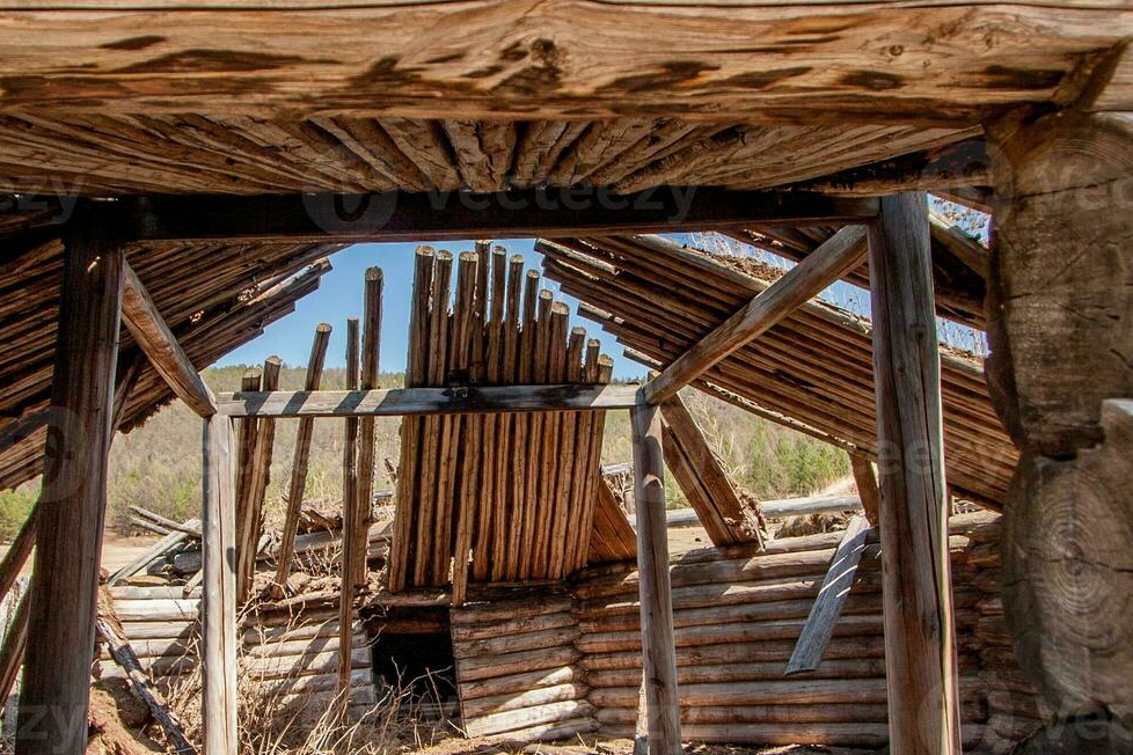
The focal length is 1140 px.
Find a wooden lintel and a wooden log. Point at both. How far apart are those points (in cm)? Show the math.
Wooden lintel: pixel (472, 212), depth: about 325.8 cm
Wooden log: pixel (915, 510), depth: about 308.9 cm
Difference across the image: about 147.3 cm
Depth difference = 325.8 - 308.9 = 16.9 cm
Distance = sqrt(difference across the image^2 + depth difference^2) = sqrt(147.3^2 + 16.9^2) = 148.3 cm
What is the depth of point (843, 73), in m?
1.53
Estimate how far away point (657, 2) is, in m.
1.46
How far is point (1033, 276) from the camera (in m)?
1.58
